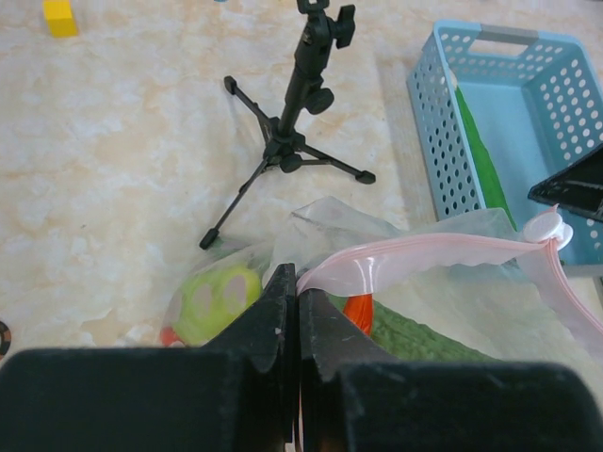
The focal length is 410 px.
Q: Give the depth of the surface at [122, 272] relative to the camera.
(A) 19.5 centimetres
(B) 10.4 centimetres
(C) 36.5 centimetres
A: C
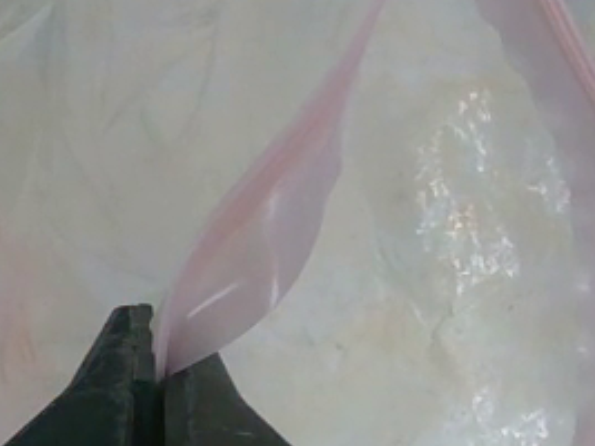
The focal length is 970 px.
Q: Give the depth of the surface at [277, 331] relative to the camera.
(A) 34.2 centimetres
(B) 22.4 centimetres
A: A
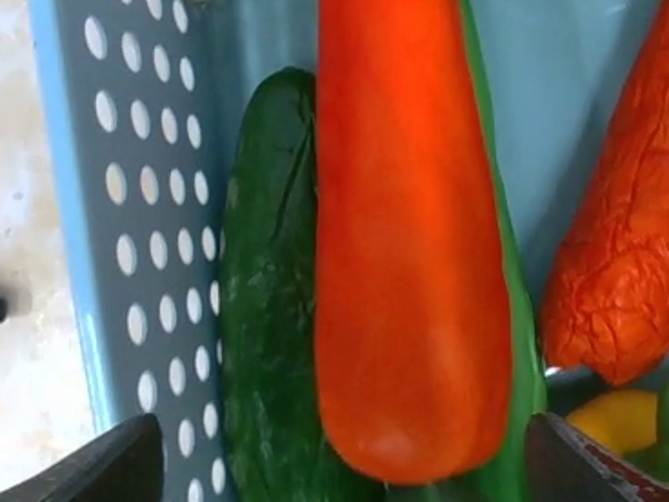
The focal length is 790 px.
Q: Give the depth of the surface at [237, 375] relative to the camera.
(A) 19.7 centimetres
(B) 9.6 centimetres
(C) 40.3 centimetres
A: A
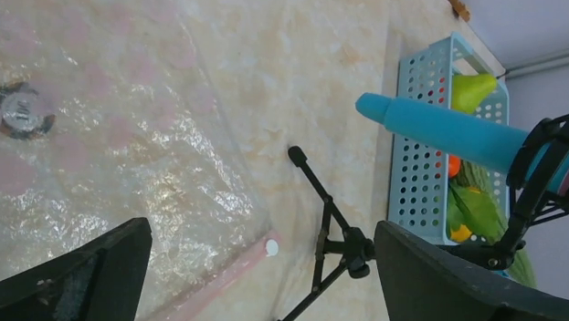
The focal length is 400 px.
Q: Give the depth of the surface at [428, 87] relative to the camera.
(A) 107.9 centimetres
(B) 55.8 centimetres
A: B
